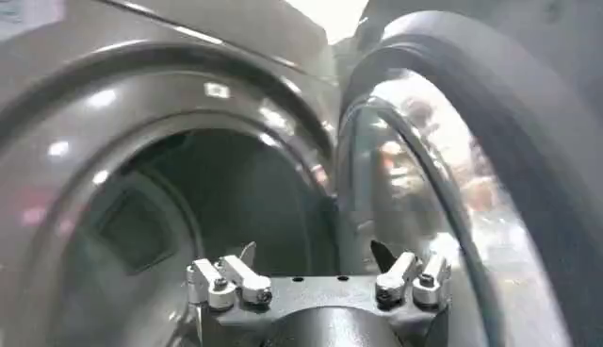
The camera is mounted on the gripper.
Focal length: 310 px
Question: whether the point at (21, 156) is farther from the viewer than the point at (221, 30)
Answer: No

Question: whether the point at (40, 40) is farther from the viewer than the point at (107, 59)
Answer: No

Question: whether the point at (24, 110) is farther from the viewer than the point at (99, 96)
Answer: No

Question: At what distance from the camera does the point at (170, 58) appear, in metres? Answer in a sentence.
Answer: The camera is separated from the point at (170, 58) by 0.346 m.

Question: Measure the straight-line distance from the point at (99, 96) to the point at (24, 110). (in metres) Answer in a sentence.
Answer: Measured point to point, the point at (99, 96) and the point at (24, 110) are 0.065 m apart.

